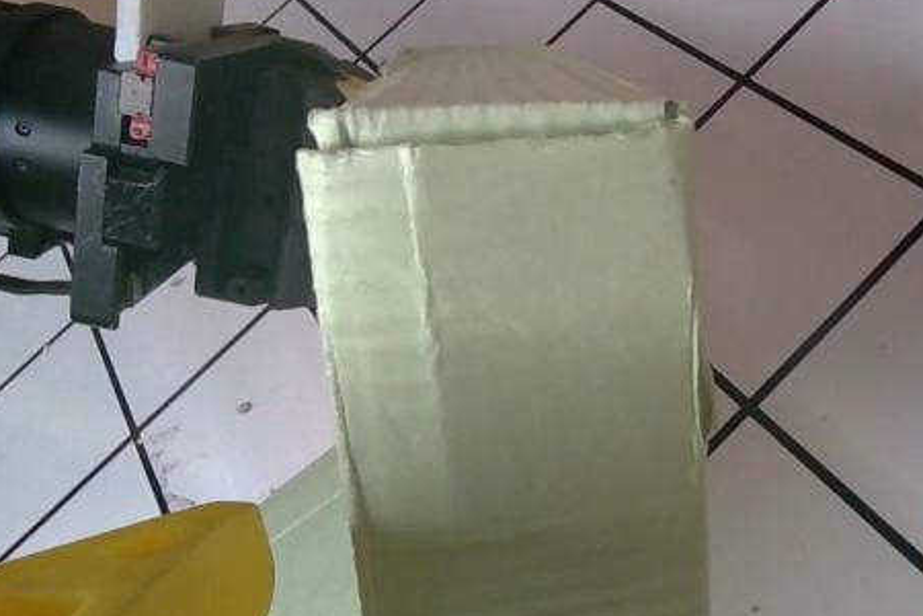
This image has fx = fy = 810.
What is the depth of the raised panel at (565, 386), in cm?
8.8
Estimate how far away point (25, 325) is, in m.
0.444
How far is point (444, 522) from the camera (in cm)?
8.8
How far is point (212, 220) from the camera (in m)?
0.204
